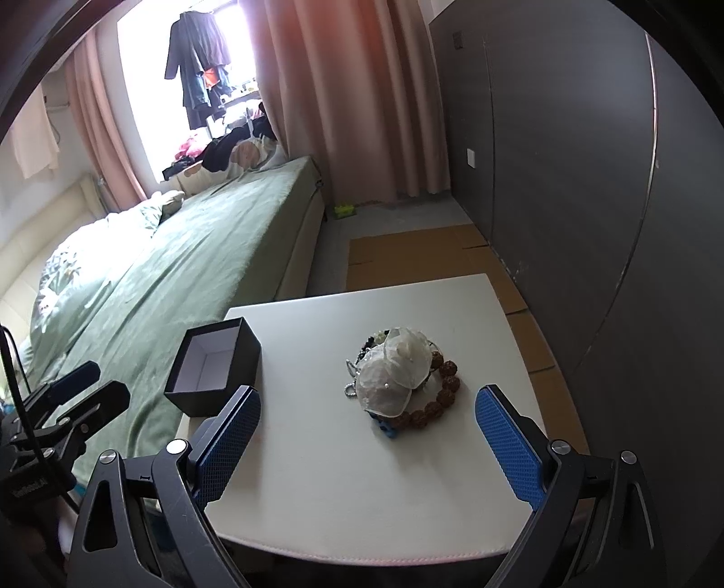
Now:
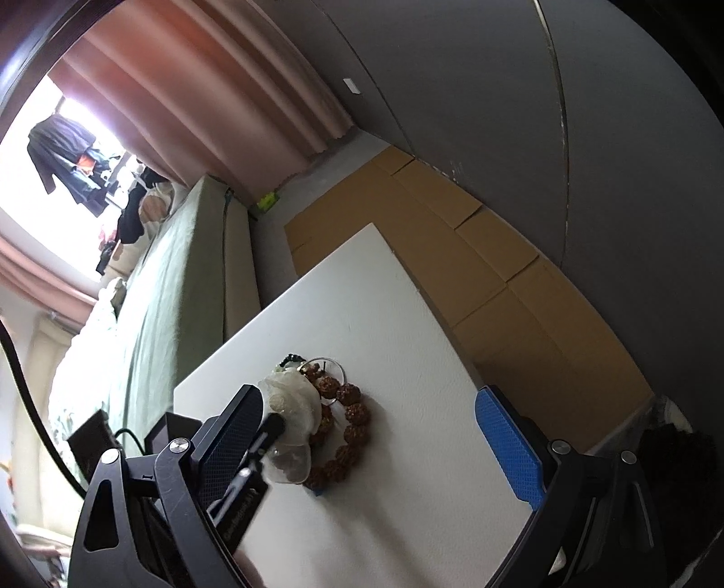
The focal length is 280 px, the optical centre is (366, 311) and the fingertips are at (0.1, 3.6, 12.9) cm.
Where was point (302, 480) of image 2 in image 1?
[393, 415]
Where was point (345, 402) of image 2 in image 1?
[445, 372]
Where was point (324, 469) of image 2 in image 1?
[411, 415]
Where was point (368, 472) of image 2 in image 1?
[443, 428]
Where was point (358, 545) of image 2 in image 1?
[411, 486]
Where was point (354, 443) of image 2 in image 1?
[444, 402]
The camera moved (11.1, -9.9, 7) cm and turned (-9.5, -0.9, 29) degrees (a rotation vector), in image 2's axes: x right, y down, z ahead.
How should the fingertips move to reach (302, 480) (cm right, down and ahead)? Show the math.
Match in image 1: (393, 415)
Lens distortion: too large to triangulate
Depth ~ 18.2 cm
Right of the camera ~ -4.9 cm
Down from the camera ~ 12.9 cm
Offset = (right, down, depth) - fingertips = (-4.9, 12.9, 18.2) - (0.1, 3.6, 12.9) = (-5.0, 9.3, 5.3) cm
Would the fingertips close on that exact spot? no
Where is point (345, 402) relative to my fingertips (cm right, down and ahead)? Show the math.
Match in image 1: (445, 372)
Lens distortion: small
Corrected for the turn = (445, 372) rotated by (9.5, 0.9, -29) degrees = (457, 280)
Disparity in y = 280 - 402 = -122 px
Pixels from centre = 280 - 311 = -31 px
Depth = (focal length * move down - pixels from centre * move ahead) / disparity = (280 * (-9.9) - (-31) * 7) / (-122) = (-2772 - (-217)) / (-122) = -2555 / (-122) = 20.9 cm
Right of the camera ~ -1.7 cm
Down from the camera ~ 7.1 cm
Offset = (right, down, depth) - fingertips = (-1.7, 7.1, 20.9) - (0.1, 3.6, 12.9) = (-1.8, 3.5, 8.0) cm
Would the fingertips close on that exact spot? no
